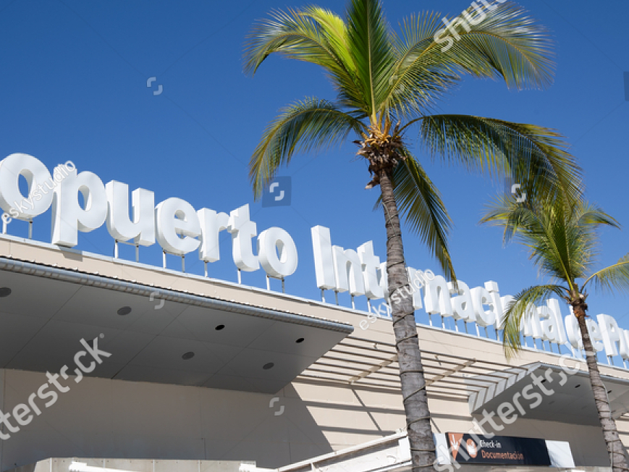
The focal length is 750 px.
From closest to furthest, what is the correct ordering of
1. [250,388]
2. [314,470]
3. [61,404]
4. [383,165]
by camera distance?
1. [383,165]
2. [314,470]
3. [61,404]
4. [250,388]

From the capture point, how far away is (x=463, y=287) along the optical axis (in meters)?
34.7

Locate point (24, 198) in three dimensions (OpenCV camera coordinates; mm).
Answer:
(-7668, -985, 19547)

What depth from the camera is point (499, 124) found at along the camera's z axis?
511 inches

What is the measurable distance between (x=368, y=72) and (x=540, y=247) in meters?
9.37

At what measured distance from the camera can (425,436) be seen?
423 inches

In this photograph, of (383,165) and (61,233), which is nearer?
(383,165)

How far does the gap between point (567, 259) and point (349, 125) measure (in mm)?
8857

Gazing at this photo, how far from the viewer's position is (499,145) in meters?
13.1

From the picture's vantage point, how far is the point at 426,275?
33.3 m

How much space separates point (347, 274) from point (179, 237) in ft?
25.5

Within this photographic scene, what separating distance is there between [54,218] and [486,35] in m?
12.9

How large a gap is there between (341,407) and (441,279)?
9.35 metres

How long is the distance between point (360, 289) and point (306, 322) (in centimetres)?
755

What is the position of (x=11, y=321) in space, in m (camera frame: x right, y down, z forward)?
(-6.87, 1.94, 16.81)

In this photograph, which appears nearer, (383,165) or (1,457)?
(383,165)

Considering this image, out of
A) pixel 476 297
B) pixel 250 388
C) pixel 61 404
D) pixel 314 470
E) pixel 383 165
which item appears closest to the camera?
pixel 383 165

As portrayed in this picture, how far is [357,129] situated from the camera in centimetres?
1283

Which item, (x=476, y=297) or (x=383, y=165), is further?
(x=476, y=297)

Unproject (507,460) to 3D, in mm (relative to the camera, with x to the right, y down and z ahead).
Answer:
(4139, 4825, 16650)

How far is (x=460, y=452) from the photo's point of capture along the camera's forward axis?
15477mm

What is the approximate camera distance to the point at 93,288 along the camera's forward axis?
1657 centimetres

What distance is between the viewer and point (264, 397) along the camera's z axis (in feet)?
80.5
